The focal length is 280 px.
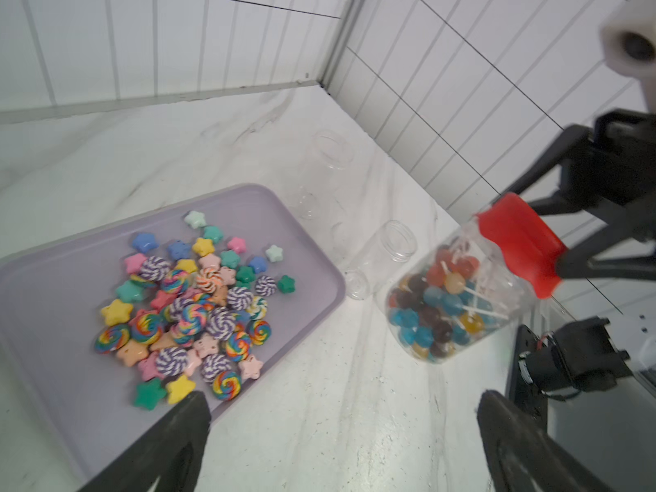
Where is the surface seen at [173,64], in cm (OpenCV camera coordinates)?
(-24.5, -27.1, 45.3)

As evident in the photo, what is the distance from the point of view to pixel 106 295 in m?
0.27

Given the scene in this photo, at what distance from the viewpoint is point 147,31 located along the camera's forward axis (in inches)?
15.60

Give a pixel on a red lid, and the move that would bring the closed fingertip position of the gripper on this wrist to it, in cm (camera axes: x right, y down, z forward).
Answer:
(521, 245), offset (11.7, -5.1, 7.4)

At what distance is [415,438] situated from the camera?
0.34 meters

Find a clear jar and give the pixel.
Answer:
[441, 315]

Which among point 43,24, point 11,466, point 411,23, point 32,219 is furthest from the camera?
point 411,23

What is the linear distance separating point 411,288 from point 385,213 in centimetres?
36.4

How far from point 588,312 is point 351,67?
2.762ft

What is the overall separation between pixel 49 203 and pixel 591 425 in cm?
87.8

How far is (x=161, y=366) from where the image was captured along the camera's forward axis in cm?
24.7

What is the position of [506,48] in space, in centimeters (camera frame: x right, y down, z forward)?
(36.7, -37.9, 55.5)

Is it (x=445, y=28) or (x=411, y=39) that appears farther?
(x=411, y=39)

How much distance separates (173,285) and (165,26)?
36.3cm

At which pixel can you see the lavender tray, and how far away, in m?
(42, 299), 0.250 m

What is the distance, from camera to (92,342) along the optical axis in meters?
0.25

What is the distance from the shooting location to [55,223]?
291mm

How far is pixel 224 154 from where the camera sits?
0.45 m

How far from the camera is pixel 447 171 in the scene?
72.2cm

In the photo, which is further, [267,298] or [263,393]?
[267,298]
